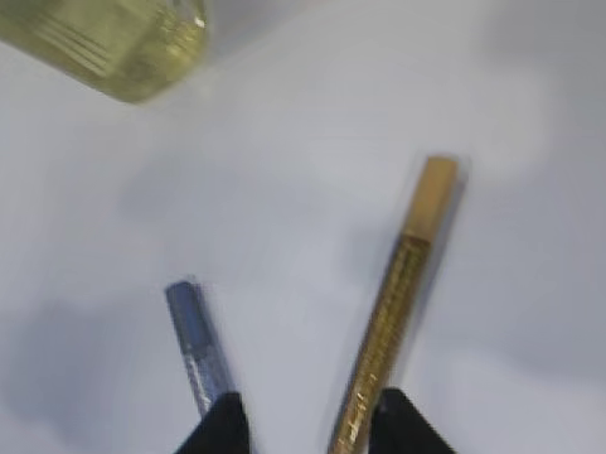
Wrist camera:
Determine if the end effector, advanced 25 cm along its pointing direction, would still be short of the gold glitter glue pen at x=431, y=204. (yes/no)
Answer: no
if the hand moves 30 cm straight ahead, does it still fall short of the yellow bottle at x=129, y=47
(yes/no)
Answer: no
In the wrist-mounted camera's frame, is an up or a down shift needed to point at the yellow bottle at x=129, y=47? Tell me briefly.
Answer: Nudge it up.
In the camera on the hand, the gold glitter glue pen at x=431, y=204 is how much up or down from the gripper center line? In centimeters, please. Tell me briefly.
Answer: 0.2 cm up in the wrist view.
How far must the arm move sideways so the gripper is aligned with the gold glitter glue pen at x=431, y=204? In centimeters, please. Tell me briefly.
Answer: For the gold glitter glue pen at x=431, y=204: 5.0 cm to the right.
